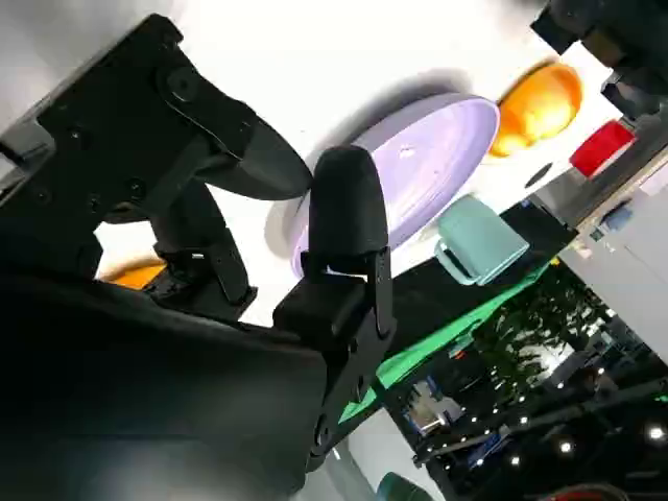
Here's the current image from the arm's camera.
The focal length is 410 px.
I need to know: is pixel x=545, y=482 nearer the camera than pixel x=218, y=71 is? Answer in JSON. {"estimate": false}
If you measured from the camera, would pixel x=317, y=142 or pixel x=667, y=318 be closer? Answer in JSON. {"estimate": "pixel x=317, y=142"}
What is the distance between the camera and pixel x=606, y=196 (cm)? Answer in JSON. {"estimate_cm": 182.0}
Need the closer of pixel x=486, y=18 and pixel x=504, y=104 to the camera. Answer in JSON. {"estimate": "pixel x=486, y=18"}
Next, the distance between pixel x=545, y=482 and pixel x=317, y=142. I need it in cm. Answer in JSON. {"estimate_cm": 465.8}
